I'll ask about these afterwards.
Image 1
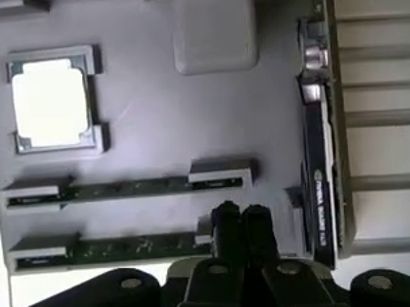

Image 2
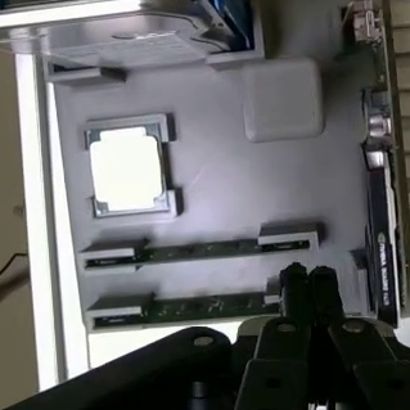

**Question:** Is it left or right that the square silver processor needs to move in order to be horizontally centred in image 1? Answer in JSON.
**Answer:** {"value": "right"}

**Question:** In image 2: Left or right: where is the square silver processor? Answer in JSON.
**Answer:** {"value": "left"}

